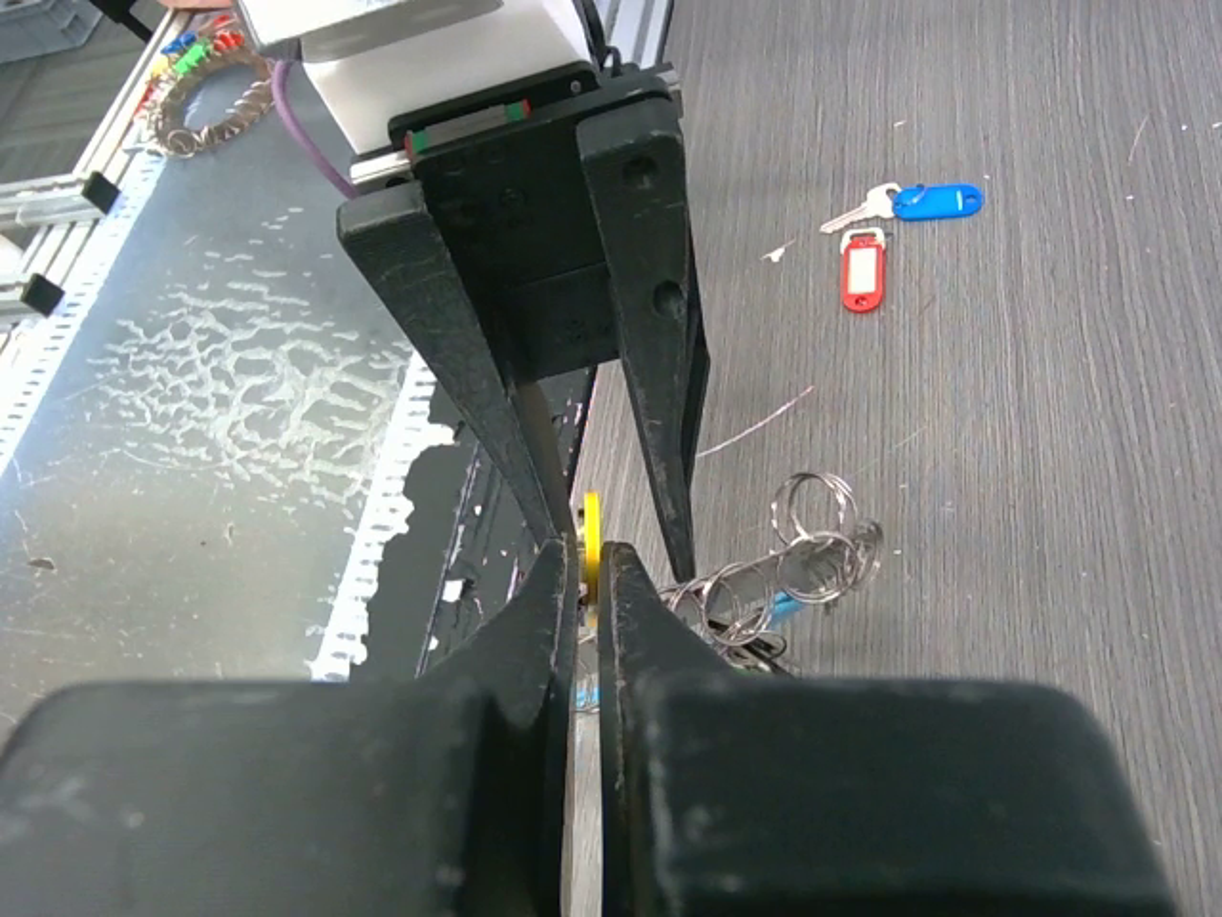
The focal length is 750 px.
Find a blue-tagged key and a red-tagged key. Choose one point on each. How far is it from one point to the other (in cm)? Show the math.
Blue-tagged key: at (923, 201), depth ≈ 43.7 cm
Red-tagged key: at (863, 247), depth ≈ 43.3 cm
Difference across the image ≈ 4.6 cm
Depth difference = 43.7 - 43.3 = 0.4 cm
Total distance = √(difference across the image² + depth difference²) = √(4.6² + 0.4²) = 4.6 cm
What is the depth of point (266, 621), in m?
0.44
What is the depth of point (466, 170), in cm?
16.8
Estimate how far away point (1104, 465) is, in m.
0.35
